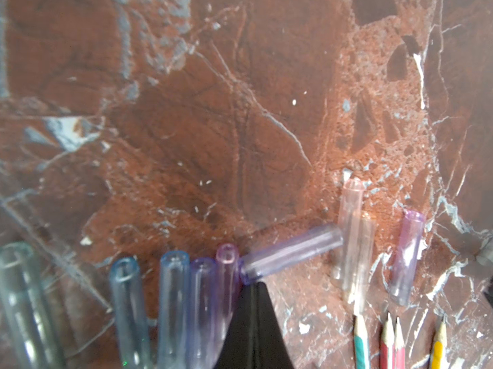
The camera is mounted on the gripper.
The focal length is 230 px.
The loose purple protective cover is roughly 1 cm across.
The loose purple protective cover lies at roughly 10 cm from the camera.
